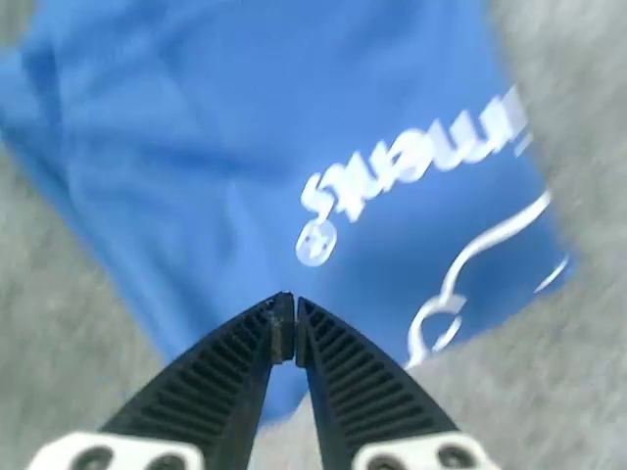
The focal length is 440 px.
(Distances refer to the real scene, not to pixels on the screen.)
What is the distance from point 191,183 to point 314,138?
1.89 inches

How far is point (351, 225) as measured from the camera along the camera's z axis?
16.7cm

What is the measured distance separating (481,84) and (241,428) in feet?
0.42

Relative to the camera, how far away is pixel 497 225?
0.17m

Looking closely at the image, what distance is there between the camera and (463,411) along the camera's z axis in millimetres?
201

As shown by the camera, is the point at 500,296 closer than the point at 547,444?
Yes

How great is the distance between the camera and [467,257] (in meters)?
0.17

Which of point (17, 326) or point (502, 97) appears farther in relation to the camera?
point (17, 326)

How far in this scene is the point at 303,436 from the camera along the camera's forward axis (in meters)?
0.21

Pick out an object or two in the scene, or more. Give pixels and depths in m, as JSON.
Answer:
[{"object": "blue shirt", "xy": [245, 147], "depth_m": 0.156}]

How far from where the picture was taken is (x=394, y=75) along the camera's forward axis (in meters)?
0.15

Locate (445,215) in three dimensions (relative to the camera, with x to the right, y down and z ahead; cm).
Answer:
(4.6, -0.7, 16.6)

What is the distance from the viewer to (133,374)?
192 mm

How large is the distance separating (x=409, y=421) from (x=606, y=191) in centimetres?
13.1

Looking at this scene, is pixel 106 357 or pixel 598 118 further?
pixel 106 357

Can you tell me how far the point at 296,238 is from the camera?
16.9 centimetres

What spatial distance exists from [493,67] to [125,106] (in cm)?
12.5

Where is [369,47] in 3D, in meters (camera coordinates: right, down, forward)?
(0.015, -0.062, 0.146)
